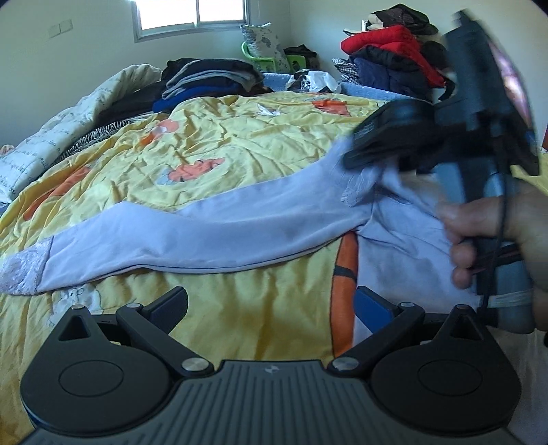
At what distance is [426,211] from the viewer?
0.224 meters

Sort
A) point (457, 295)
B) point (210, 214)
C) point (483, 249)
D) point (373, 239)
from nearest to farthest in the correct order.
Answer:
point (483, 249), point (457, 295), point (373, 239), point (210, 214)

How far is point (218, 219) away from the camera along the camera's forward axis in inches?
9.68

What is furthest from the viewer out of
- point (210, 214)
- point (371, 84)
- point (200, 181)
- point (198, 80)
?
point (371, 84)

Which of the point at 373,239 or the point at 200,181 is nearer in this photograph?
the point at 373,239

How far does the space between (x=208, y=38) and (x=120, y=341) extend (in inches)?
93.38

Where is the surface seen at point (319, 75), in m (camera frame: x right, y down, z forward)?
(0.162, -0.510, 0.740)

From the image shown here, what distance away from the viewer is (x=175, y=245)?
0.211 m

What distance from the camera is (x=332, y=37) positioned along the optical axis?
6.329ft

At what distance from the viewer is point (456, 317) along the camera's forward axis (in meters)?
0.071

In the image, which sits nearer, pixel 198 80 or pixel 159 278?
pixel 159 278

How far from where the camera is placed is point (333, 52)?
2022 mm

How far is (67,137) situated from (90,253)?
663 millimetres

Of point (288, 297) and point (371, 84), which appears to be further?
point (371, 84)

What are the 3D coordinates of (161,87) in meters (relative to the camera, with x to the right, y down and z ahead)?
(-0.368, -0.469, 0.712)

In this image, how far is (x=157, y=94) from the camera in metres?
0.692

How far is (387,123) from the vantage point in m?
0.131

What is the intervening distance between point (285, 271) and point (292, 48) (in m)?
2.668

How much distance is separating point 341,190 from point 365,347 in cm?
21.9

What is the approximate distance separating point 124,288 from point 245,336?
11.1cm

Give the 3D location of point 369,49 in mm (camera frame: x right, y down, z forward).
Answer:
(616, -1106, 1221)

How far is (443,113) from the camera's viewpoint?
0.353ft

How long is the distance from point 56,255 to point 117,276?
0.105 metres
